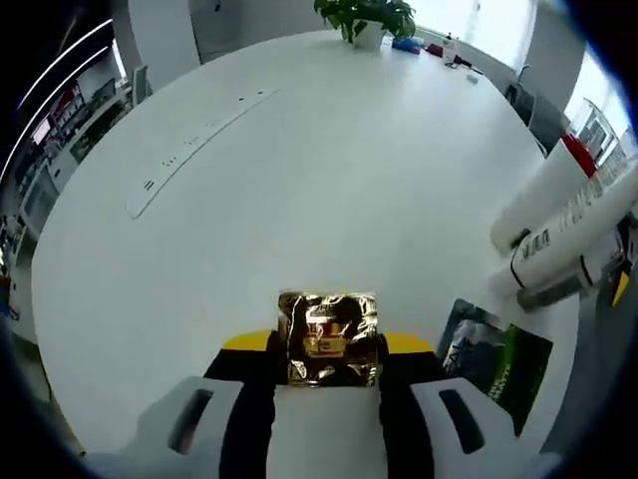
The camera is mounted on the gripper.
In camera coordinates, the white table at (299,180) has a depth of 18.3 centimetres.
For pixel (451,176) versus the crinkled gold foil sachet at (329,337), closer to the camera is the crinkled gold foil sachet at (329,337).
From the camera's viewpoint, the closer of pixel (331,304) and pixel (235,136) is pixel (331,304).
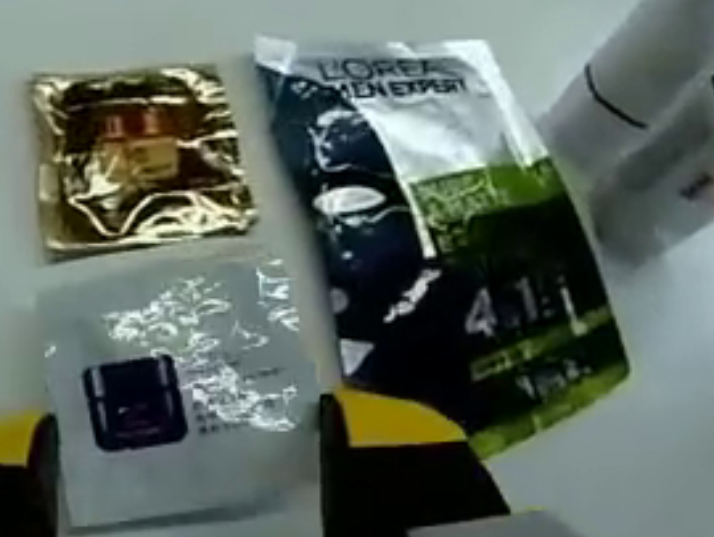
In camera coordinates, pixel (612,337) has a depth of 21.0 centimetres.
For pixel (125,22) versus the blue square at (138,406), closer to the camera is the blue square at (138,406).
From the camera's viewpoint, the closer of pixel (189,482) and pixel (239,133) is pixel (189,482).
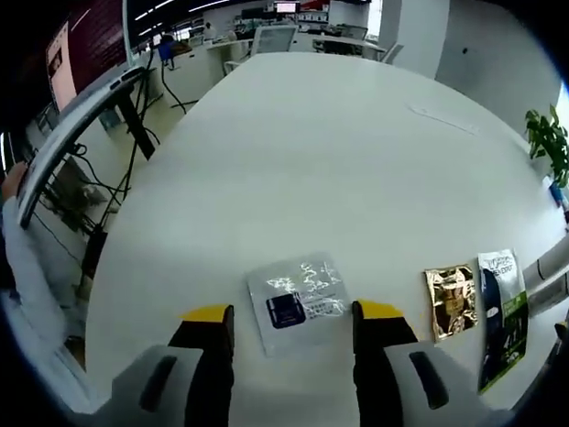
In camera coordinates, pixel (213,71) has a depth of 176.9 centimetres.
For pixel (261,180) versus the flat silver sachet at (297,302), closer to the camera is the flat silver sachet at (297,302).
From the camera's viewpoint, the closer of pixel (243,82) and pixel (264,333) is pixel (264,333).
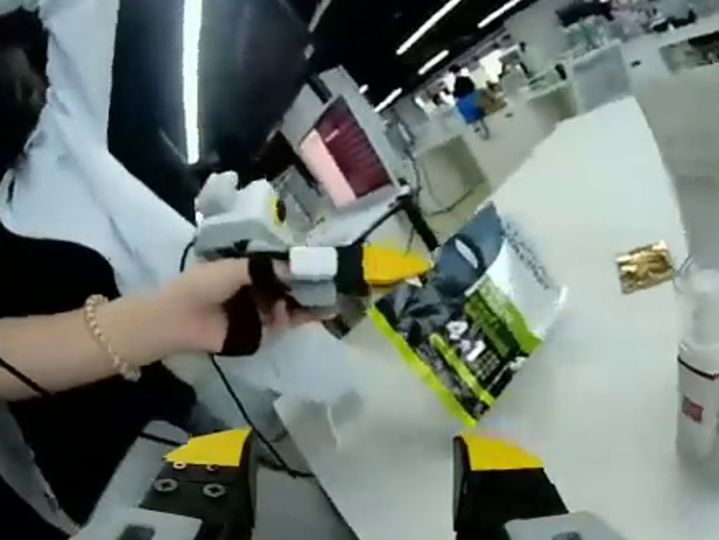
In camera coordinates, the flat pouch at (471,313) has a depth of 24.4 centimetres.
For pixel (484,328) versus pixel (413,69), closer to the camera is pixel (484,328).
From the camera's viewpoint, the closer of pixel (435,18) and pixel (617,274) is pixel (617,274).
